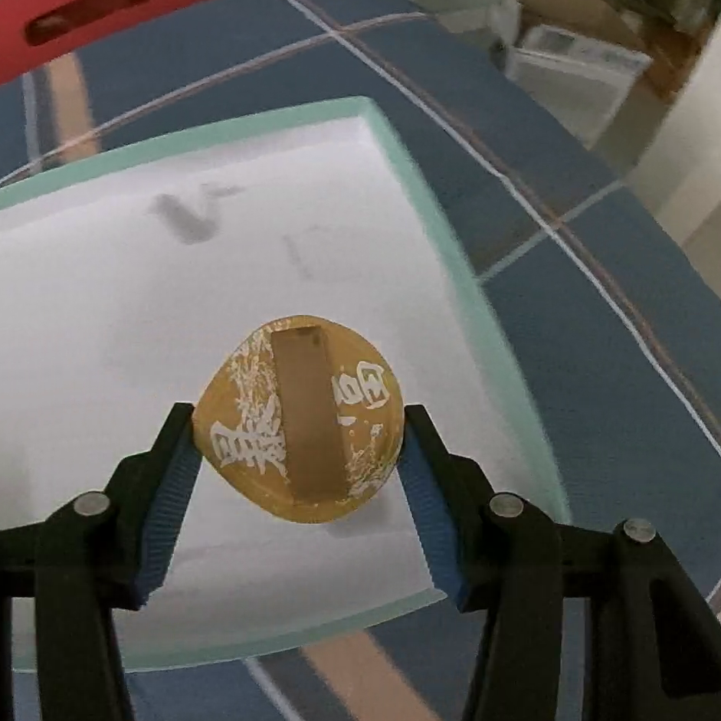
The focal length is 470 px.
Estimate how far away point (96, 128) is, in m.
0.283
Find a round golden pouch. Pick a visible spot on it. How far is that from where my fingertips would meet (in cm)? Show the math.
Where the fingertips would meet: at (296, 421), depth ~ 12.9 cm
Round golden pouch: at (299, 420), depth ~ 10.8 cm
Ahead = object depth - fingertip depth = 10.8 - 12.9 = -2.1 cm
Right of the fingertips ~ 0.0 cm
Down from the fingertips ~ -0.6 cm
Total distance = sqrt(ahead**2 + right**2 + down**2) = sqrt((-2.1)**2 + 0.0**2 + (-0.6)**2) = 2.2 cm
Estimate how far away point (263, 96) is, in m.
0.286
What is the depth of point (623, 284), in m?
0.211
